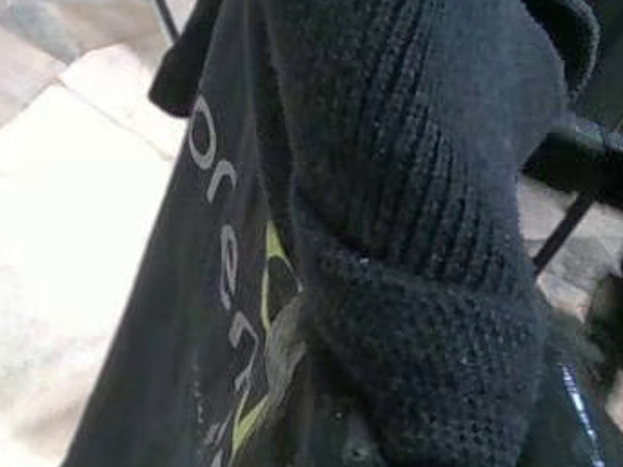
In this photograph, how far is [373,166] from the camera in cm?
6.2

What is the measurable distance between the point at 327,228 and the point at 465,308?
0.046 feet

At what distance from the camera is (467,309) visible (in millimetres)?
60

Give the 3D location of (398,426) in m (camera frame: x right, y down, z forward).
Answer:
(0.007, 0.016, 0.060)

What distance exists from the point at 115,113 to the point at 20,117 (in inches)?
5.60

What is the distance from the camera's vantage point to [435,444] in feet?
0.20

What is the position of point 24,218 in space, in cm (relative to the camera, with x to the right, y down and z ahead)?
(-40.5, -2.0, 106.9)

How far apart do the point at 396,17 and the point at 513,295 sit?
2.5cm

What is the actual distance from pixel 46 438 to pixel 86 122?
1.721 feet

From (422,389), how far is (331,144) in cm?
2.2

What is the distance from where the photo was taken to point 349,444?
0.196 ft

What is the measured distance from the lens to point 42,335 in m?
0.97

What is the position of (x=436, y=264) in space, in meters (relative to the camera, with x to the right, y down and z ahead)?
(0.010, 0.003, 0.061)

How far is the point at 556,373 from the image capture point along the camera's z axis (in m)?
0.07

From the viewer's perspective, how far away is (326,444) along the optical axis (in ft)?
0.20

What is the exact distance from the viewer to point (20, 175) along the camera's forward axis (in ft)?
3.65

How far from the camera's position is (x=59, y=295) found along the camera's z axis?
1007 mm
